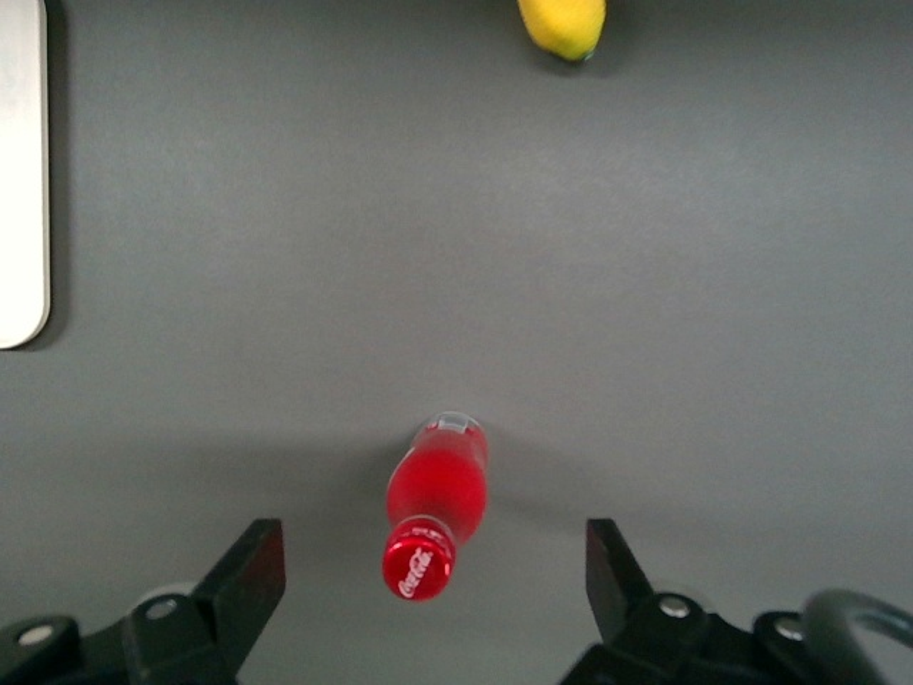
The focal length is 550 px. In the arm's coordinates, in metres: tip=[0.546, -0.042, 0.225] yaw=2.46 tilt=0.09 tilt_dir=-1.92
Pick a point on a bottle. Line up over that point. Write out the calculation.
Bottle: pixel (432, 503)
Where the gripper would land: (461, 402)
Gap right in the picture: about -0.007 m
Gap up in the picture: about -0.018 m
Picture right, in the arm's axes = (cos(yaw), sin(yaw)) = (cos(2.46), sin(2.46)) = (-0.777, 0.630)
Picture up, in the arm's axes = (-sin(yaw), cos(yaw)) = (-0.630, -0.777)
Move = gap right * picture right + gap up * picture up = -0.007 * (-0.777, 0.630) + (-0.018) * (-0.630, -0.777) = (0.017, 0.010) m
Target = tip + move = (0.546, -0.042) + (0.017, 0.010) = (0.563, -0.032) m
Distance to move = sqrt(0.017^2 + 0.010^2) = 0.01972 m
Lined up to begin with (within 0.02 m)? 0.01972 < 0.02, so yes
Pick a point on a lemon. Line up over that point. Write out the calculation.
Lemon: pixel (562, 24)
Where the gripper would land: (461, 402)
Gap right in the picture: about 0.069 m
Gap up in the picture: about 0.239 m
Picture right, in the arm's axes = (cos(yaw), sin(yaw)) = (cos(2.46), sin(2.46)) = (-0.777, 0.630)
Picture up, in the arm's axes = (-sin(yaw), cos(yaw)) = (-0.630, -0.777)
Move = gap right * picture right + gap up * picture up = 0.069 * (-0.777, 0.630) + 0.239 * (-0.630, -0.777) = (-0.204, -0.142) m
Target = tip + move = (0.546, -0.042) + (-0.204, -0.142) = (0.342, -0.184) m
Distance to move = sqrt((-0.204)^2 + (-0.142)^2) = 0.249 m
Lined up to begin with (within 0.02 m)? 0.249 >= 0.02, so no
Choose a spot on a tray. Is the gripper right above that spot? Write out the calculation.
Tray: pixel (22, 173)
Where the gripper would land: (461, 402)
Gap right in the picture: about -0.309 m
Gap up in the picture: about 0.170 m
Picture right, in the arm's axes = (cos(yaw), sin(yaw)) = (cos(2.46), sin(2.46)) = (-0.777, 0.630)
Picture up, in the arm's axes = (-sin(yaw), cos(yaw)) = (-0.630, -0.777)
Move = gap right * picture right + gap up * picture up = -0.309 * (-0.777, 0.630) + 0.170 * (-0.630, -0.777) = (0.133, -0.327) m
Target = tip + move = (0.546, -0.042) + (0.133, -0.327) = (0.679, -0.369) m
Distance to move = sqrt(0.133^2 + (-0.327)^2) = 0.353 m
Lined up (within 0.02 m)? 0.353 >= 0.02, so no
